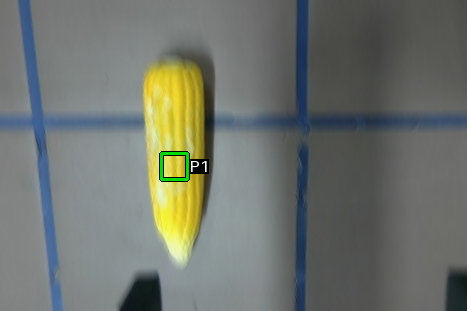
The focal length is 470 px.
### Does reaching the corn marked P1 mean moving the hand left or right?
left

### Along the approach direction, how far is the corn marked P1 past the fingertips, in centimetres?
Something like 23.2 centimetres.

